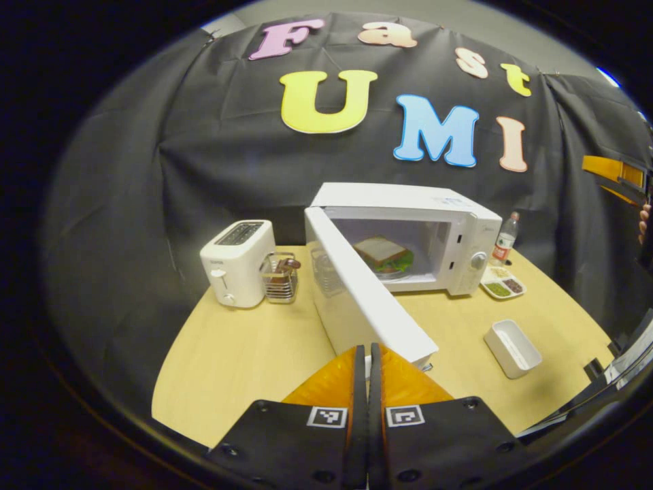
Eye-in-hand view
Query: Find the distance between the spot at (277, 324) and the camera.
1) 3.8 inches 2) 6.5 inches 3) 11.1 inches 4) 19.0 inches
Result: 4
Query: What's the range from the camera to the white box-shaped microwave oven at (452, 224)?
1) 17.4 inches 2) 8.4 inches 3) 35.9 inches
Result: 1
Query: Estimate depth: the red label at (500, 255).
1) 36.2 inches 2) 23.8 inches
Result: 2
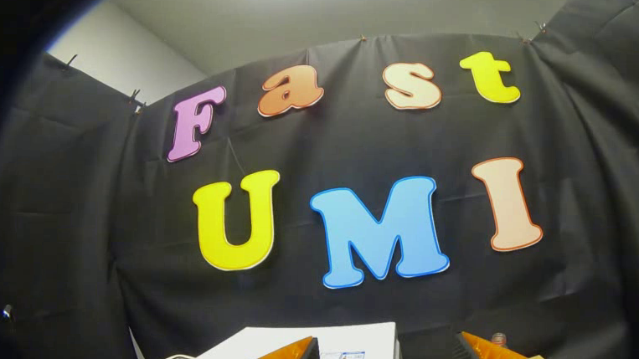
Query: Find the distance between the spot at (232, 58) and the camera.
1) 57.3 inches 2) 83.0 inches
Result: 2
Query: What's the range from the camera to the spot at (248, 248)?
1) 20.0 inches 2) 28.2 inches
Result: 2
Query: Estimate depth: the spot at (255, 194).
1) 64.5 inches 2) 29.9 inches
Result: 2
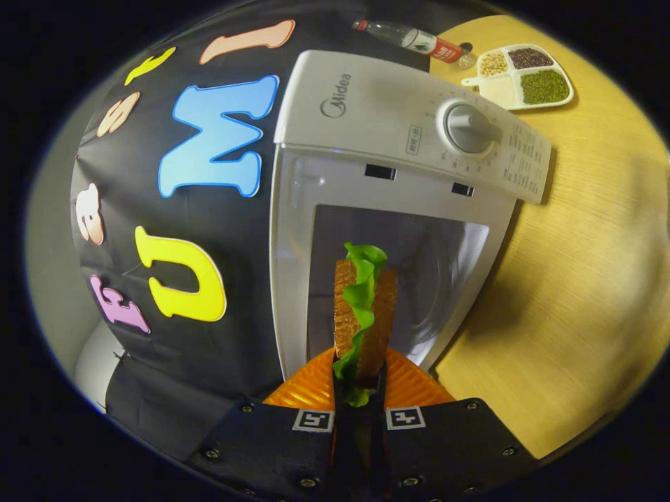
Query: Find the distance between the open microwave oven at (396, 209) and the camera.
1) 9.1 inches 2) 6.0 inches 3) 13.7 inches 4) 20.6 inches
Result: 2
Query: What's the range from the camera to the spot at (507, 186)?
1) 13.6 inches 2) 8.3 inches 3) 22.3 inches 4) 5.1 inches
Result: 4
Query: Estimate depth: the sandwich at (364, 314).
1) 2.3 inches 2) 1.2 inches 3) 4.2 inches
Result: 3
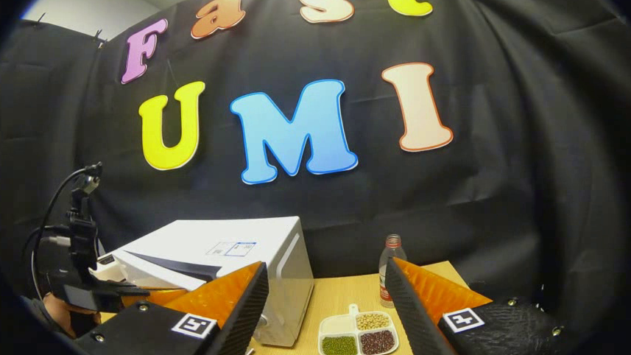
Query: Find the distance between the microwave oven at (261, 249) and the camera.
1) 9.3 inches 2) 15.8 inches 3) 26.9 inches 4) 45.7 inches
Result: 2
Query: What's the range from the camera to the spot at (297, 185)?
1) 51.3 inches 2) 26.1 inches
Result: 2
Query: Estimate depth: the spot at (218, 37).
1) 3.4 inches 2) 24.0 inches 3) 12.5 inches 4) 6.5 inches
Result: 2
